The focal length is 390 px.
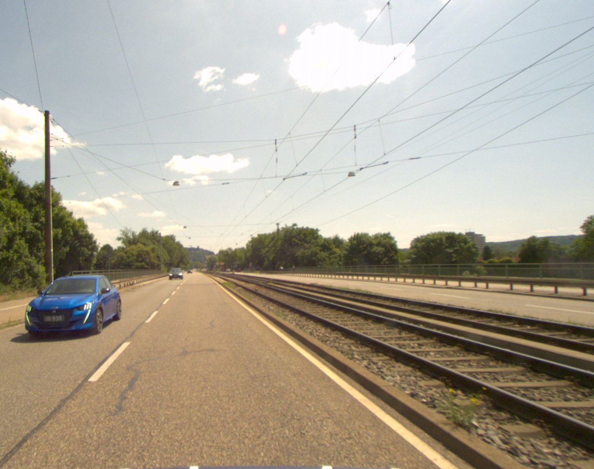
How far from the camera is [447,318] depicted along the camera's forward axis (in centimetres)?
1288

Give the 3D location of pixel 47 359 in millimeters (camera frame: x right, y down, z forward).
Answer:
(-4694, 2352, 6364)

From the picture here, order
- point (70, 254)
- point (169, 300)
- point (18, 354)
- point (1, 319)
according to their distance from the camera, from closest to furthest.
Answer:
point (18, 354) < point (1, 319) < point (169, 300) < point (70, 254)

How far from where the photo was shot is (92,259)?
117ft

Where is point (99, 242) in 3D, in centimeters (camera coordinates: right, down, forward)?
(-2006, 65, 3630)

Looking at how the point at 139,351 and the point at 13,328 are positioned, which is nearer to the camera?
the point at 139,351

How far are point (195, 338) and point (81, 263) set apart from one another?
103ft

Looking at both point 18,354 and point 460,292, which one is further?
point 460,292

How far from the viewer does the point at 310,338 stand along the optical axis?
867 cm

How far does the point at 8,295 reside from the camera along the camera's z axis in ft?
55.3

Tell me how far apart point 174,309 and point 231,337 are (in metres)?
6.88

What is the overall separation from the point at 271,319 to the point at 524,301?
13.7 metres

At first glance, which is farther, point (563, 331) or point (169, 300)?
point (169, 300)

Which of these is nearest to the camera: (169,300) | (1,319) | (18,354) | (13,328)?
(18,354)

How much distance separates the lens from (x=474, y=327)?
11229 mm

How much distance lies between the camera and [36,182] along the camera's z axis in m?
27.7

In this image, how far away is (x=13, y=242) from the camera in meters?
17.3

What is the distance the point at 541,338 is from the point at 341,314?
489 cm

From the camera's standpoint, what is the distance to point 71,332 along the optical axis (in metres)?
7.73

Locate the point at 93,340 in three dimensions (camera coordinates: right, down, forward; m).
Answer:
(-4.84, 2.51, 8.34)

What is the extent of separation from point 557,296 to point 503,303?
3.86 meters

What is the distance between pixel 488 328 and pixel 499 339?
1.86 meters

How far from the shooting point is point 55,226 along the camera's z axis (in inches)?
1083
